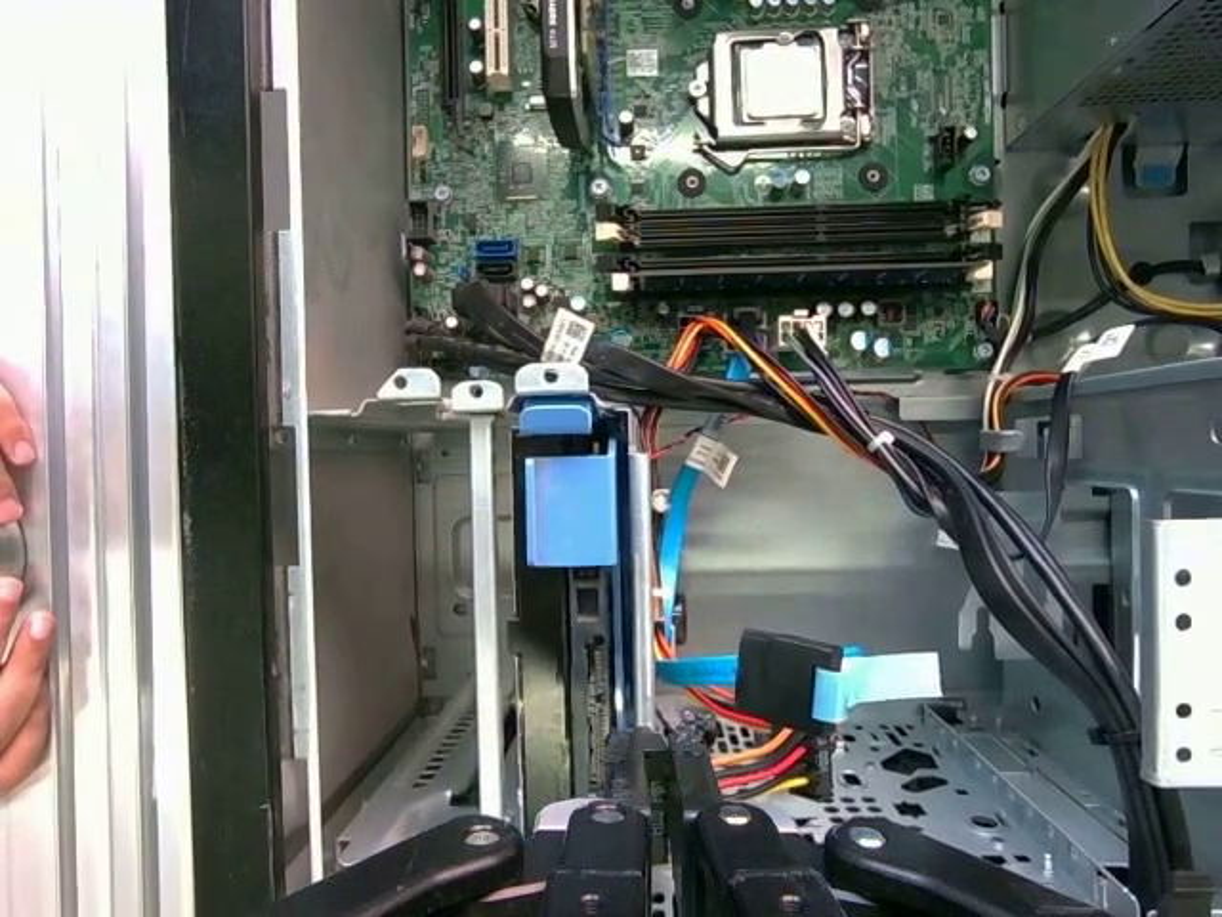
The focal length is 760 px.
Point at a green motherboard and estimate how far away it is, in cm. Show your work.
Location: (493, 180)
Endpoints: (409, 185), (993, 185)
Span in the image = 993 - 409 = 584 px
Physical span ≈ 24.4 cm
Distance from the camera = focal length * physical span / span in the image = 760 * 24.4 / 584 = 31.8 cm
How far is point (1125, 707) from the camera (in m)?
0.20
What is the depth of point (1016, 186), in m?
0.32
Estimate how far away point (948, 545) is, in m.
0.32
